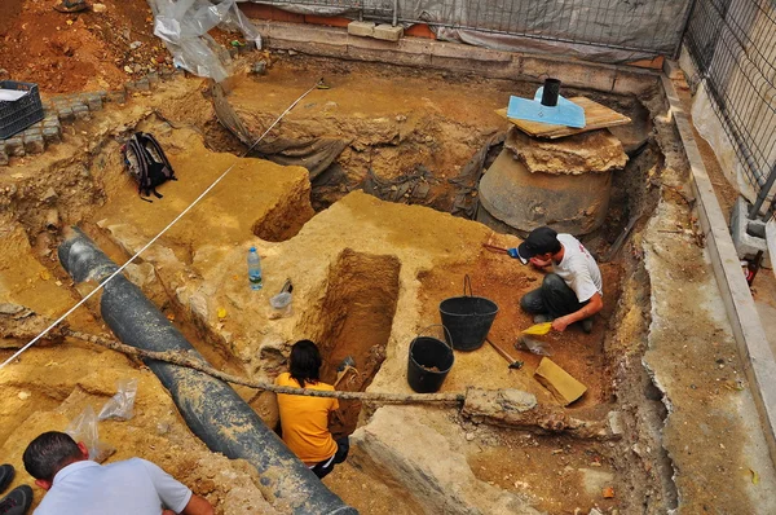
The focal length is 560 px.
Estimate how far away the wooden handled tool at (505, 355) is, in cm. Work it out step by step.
Opposite edges: (485, 340), (522, 366)
Physical size across the line of sight ~ 37.5 cm
Apparent size = sqrt((522 - 485)**2 + (366 - 340)**2) = 45 px
Distance from the camera = focal length * physical size / apparent size = 560 * 37.5 / 45 = 466.7 cm
